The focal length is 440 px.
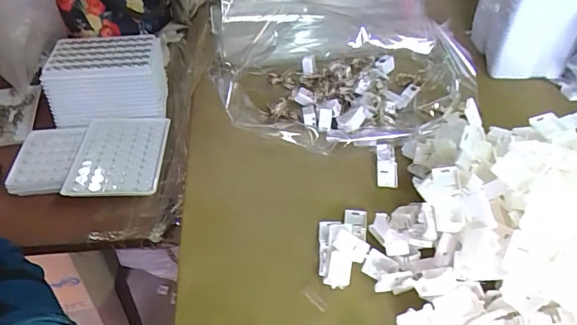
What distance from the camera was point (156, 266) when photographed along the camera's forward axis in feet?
3.555

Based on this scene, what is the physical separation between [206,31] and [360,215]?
0.426 metres

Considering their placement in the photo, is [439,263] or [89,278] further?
[89,278]

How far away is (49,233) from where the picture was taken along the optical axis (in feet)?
1.490

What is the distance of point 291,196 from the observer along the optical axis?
41.8cm

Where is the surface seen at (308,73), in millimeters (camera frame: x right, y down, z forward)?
(27, -120, 589)

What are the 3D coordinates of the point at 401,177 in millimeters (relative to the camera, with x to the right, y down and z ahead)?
(113, 15, 442)

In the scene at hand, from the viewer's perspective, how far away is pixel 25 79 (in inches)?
23.36

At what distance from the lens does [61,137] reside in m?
0.517

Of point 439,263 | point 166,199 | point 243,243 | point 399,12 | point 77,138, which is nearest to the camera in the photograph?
point 439,263

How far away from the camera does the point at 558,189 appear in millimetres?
301

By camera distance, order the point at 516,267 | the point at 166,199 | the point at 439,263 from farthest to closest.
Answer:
the point at 166,199
the point at 439,263
the point at 516,267

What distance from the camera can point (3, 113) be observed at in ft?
1.870

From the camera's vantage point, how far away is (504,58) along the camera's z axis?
574 mm

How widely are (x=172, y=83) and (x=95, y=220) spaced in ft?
0.786

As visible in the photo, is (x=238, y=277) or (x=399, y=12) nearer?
(x=238, y=277)

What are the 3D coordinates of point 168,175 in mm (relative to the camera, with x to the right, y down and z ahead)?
(-135, 14, 495)

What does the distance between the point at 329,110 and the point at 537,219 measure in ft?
0.817

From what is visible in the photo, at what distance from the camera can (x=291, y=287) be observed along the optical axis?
347mm

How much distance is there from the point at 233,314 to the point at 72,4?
471 mm

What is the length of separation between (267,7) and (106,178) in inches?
17.70

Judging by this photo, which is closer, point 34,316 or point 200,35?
point 34,316

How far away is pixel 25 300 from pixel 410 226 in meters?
0.289
